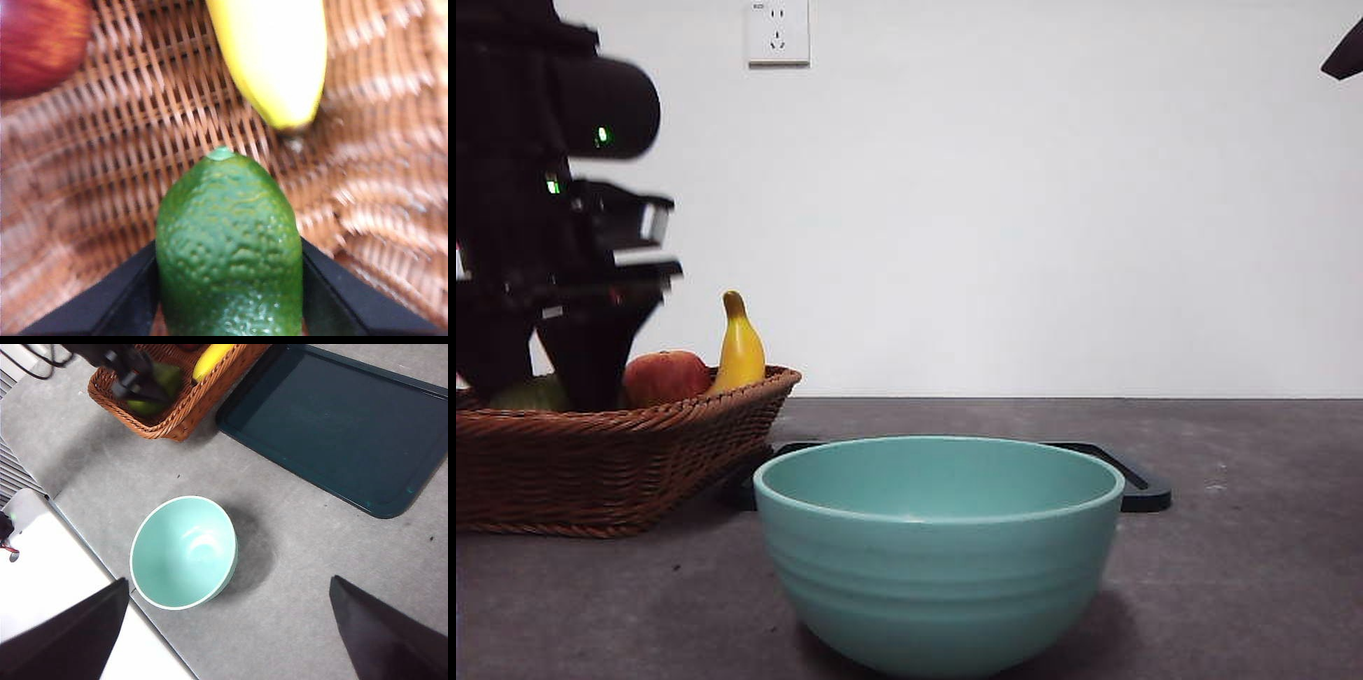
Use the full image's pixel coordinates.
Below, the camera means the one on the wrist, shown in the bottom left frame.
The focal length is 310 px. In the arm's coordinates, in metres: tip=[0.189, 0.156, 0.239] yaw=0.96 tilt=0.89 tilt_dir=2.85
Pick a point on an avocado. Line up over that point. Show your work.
Avocado: at (162, 377)
Spot straight below the gripper: (310, 636)
Offset right in the picture ≈ -0.161 m
Offset up in the picture ≈ 0.342 m
Picture right, in the arm's axes = (cos(yaw), sin(yaw)) = (cos(0.96), sin(0.96)) = (0.574, 0.819)
Picture up, in the arm's axes = (-sin(yaw), cos(yaw)) = (-0.819, 0.574)
Move = offset right * picture right + offset up * picture up = -0.161 * (0.574, 0.819) + 0.342 * (-0.819, 0.574) = (-0.373, 0.064) m
New position = tip + move = (0.189, 0.156) + (-0.373, 0.064) = (-0.184, 0.220) m
Length of the move = sqrt((-0.373)^2 + 0.064^2) = 0.378 m
Already lined up (within 0.02 m)? 0.378 >= 0.02, so no
